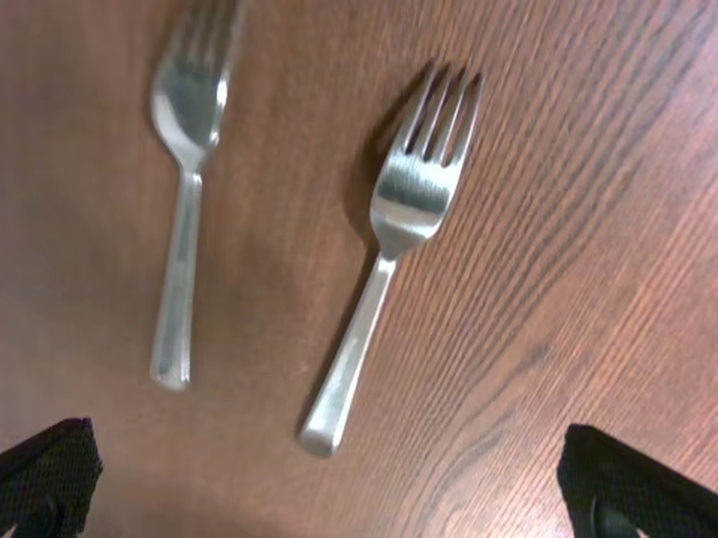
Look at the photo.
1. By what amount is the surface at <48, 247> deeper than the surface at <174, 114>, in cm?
about 3.9 centimetres
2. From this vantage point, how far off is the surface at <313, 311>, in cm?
about 21.5 centimetres
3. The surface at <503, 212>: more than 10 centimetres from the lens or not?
yep
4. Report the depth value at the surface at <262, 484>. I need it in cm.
about 26.2 centimetres
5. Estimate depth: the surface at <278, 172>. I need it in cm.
about 19.2 centimetres
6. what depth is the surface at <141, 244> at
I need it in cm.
about 21.6 centimetres
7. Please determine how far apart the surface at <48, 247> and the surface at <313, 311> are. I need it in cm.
about 13.4 centimetres
